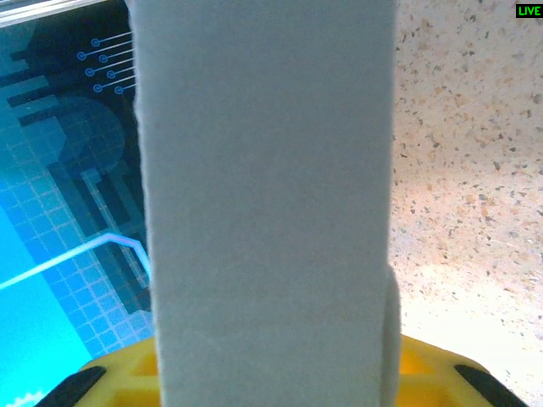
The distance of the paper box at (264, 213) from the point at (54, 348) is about 87.4 cm.
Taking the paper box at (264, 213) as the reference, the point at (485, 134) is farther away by 6.5 cm.
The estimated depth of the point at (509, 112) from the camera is 10.6 cm.
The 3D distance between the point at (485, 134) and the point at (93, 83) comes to 81.2 cm.
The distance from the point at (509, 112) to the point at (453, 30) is 3.3 cm.
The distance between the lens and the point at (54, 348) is 71.8 cm.
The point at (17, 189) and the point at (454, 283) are 82.1 cm apart.
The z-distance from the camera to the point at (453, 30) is 11.1 cm.
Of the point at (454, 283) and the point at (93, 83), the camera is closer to the point at (454, 283).
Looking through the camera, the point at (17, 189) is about 69.0 cm away.
